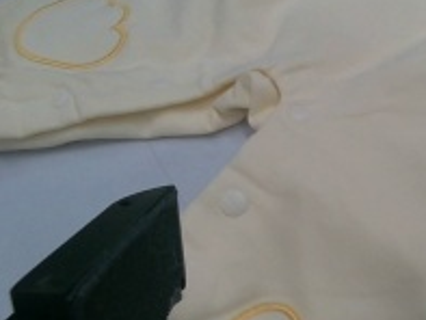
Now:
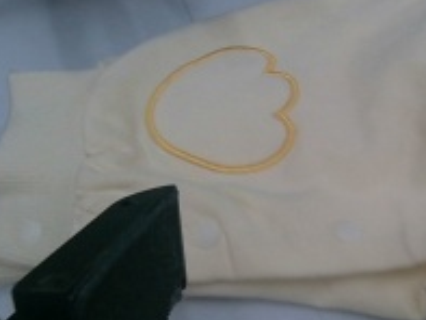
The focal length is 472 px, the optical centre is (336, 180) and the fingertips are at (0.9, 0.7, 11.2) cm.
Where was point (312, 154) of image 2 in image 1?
[138, 46]
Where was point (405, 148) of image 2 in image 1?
[203, 33]
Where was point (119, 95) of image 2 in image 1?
out of view
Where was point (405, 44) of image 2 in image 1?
out of view
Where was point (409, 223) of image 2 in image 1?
[205, 74]
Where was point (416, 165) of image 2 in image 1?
[211, 42]
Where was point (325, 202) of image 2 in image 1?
[146, 71]
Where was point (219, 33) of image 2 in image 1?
out of view
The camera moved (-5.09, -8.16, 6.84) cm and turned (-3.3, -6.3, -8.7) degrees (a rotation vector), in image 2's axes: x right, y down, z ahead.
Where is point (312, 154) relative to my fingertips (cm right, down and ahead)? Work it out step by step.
Match in image 1: (138, 46)
Lens distortion: small
Corrected for the turn = (138, 46) rotated by (3.3, 6.3, 8.7) degrees = (217, -3)
Shift in y = -3 - 154 = -157 px
Pixels from centre = -3 - 180 = -183 px
Depth = (focal length * move down - pixels from centre * move ahead) / shift = (472 * (-8.16) - (-183) * 6.84) / (-157) = (-3851.52 - (-1251.72)) / (-157) = -2599.8 / (-157) = 16.6 cm
Right of the camera = (x - centre x) * depth / focal length = (312 - 336) * 16.6 / 472 = -0.8 cm
Down from the camera = (y - centre y) * depth / focal length = (154 - 180) * 16.6 / 472 = -0.9 cm
Offset = (right, down, depth) - fingertips = (-0.8, -0.9, 16.6) - (0.9, 0.7, 11.2) = (-1.7, -1.6, 5.4) cm
Is that point where the fingertips would close? no
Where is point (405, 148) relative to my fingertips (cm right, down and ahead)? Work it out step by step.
Match in image 1: (203, 33)
Lens distortion: small
Corrected for the turn = (203, 33) rotated by (3.3, 6.3, 8.7) degrees = (281, -8)
Shift in y = -8 - 148 = -156 px
Pixels from centre = -8 - 180 = -188 px
Depth = (focal length * move down - pixels from centre * move ahead) / shift = (472 * (-8.16) - (-188) * 6.84) / (-156) = (-3851.52 - (-1285.92)) / (-156) = -2565.6 / (-156) = 16.4 cm
Right of the camera = (x - centre x) * depth / focal length = (405 - 336) * 16.4 / 472 = 2.4 cm
Down from the camera = (y - centre y) * depth / focal length = (148 - 180) * 16.4 / 472 = -1.1 cm
Offset = (right, down, depth) - fingertips = (2.4, -1.1, 16.4) - (0.9, 0.7, 11.2) = (1.5, -1.8, 5.2) cm
Is that point where the fingertips would close? no
